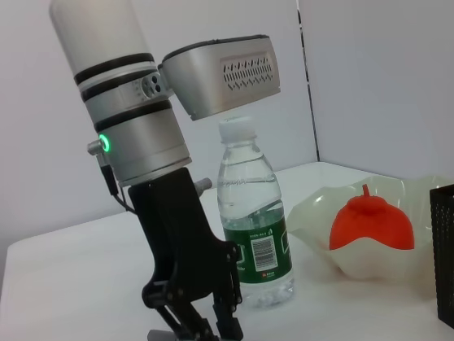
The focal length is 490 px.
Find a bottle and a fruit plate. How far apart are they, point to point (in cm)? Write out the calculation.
Bottle: pixel (250, 203), depth ≈ 43.7 cm
Fruit plate: pixel (364, 260), depth ≈ 44.9 cm
Difference in the image plane ≈ 11.6 cm
Depth difference = 44.9 − 43.7 = 1.2 cm
Distance = √(difference in the image plane² + depth difference²) = √(11.6² + 1.2²) = 11.7 cm
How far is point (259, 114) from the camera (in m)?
0.974
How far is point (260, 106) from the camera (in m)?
0.972
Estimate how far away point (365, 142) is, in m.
0.878
